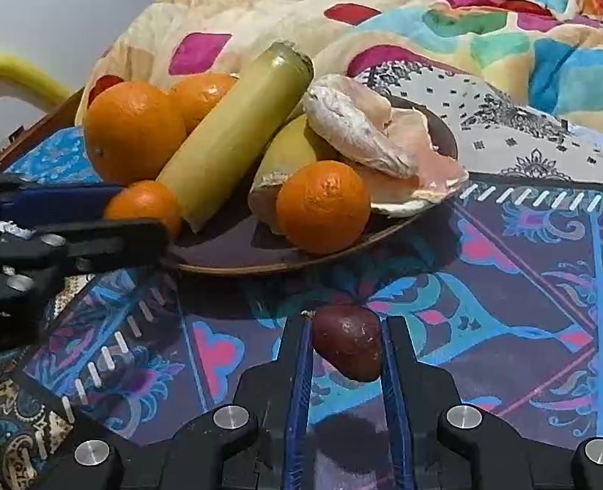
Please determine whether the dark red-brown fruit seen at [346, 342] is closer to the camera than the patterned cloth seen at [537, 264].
Yes

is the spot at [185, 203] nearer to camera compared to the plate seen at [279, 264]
No

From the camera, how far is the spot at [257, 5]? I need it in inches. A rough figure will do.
26

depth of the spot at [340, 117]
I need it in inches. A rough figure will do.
7

